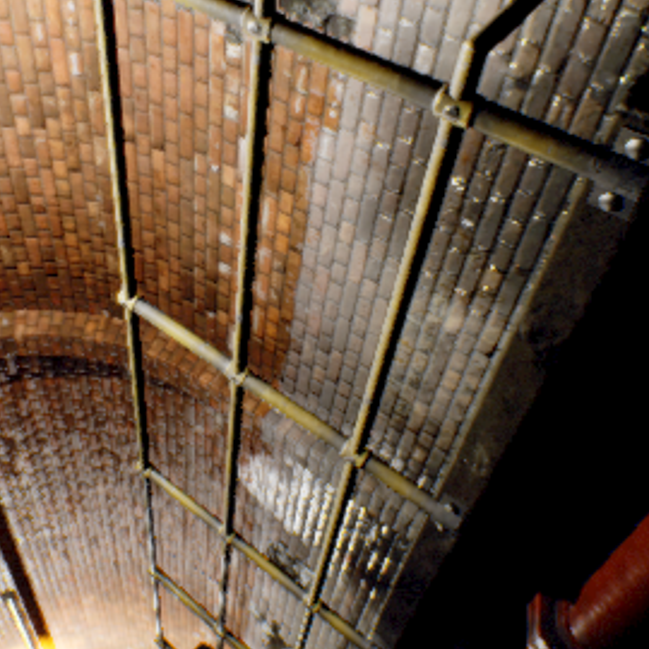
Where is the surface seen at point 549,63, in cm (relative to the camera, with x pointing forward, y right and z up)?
(284, 80, 96)

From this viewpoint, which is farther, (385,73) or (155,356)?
(155,356)

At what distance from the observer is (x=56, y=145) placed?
433cm

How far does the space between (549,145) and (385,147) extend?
213cm

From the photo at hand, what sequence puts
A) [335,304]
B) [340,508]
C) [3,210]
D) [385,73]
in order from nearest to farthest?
1. [385,73]
2. [340,508]
3. [335,304]
4. [3,210]

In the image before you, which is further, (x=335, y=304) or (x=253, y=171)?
(x=335, y=304)

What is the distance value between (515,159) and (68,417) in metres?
4.87

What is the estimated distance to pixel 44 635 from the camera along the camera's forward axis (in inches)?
412

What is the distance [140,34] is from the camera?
3677mm

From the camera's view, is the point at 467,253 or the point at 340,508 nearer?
the point at 340,508

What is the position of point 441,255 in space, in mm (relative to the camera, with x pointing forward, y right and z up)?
(3746, 527, 345)

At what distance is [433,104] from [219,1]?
1.76 feet

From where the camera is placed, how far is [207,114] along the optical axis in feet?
12.8

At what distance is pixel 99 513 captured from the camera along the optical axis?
26.8 ft

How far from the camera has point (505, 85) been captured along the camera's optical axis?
2982 millimetres

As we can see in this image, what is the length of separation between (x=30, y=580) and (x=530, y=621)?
26.0 ft

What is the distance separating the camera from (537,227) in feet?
11.0

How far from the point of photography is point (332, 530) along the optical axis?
2884 millimetres

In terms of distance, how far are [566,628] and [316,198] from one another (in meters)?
2.22

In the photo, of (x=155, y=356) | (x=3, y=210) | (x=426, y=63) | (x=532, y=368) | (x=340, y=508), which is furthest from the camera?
(x=155, y=356)

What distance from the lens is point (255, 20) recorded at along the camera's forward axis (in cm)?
157

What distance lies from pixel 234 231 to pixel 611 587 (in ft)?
9.27

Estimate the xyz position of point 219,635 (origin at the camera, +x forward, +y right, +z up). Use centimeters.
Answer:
(455, -62, -172)
